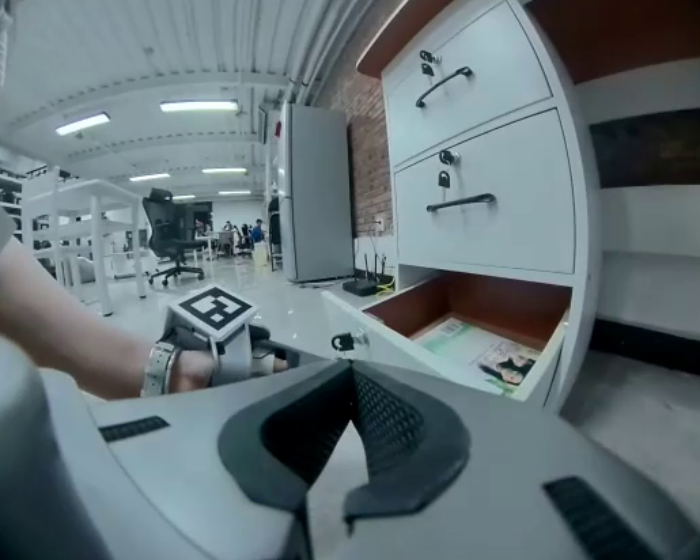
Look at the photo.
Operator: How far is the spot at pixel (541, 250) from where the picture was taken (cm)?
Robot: From the lens, the spot at pixel (541, 250) is about 17.0 centimetres away.
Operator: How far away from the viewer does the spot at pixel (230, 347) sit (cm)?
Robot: The z-distance from the camera to the spot at pixel (230, 347) is 14.7 centimetres.
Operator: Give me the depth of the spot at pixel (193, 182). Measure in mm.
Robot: The camera is separated from the spot at pixel (193, 182) by 4173 millimetres.
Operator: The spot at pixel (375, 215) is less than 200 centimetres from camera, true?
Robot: yep
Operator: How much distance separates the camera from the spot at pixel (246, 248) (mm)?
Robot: From the lens, the spot at pixel (246, 248) is about 5245 millimetres away.
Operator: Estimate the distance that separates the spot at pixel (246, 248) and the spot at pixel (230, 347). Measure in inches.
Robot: The direct distance between the spot at pixel (246, 248) and the spot at pixel (230, 347) works out to 230.4 inches.
